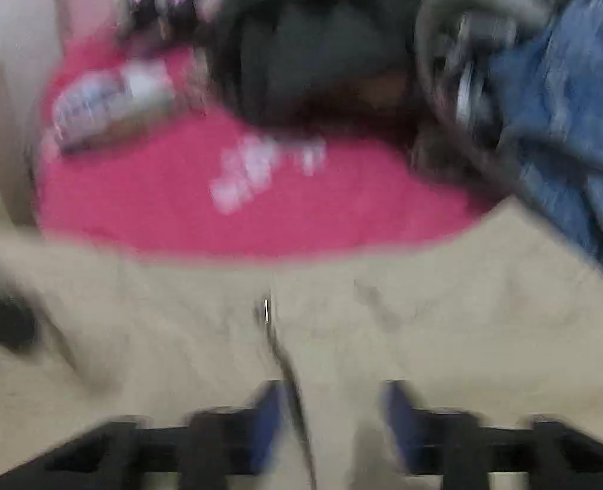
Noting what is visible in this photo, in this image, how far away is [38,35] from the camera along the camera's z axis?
841 millimetres

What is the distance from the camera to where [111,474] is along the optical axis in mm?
64

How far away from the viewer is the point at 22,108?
2.882 feet

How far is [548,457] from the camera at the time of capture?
66mm

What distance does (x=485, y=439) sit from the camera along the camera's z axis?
78 millimetres

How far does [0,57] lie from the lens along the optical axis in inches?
32.27

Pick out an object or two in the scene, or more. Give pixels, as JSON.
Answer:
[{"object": "trousers", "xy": [458, 330]}]

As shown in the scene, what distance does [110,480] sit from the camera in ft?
0.203
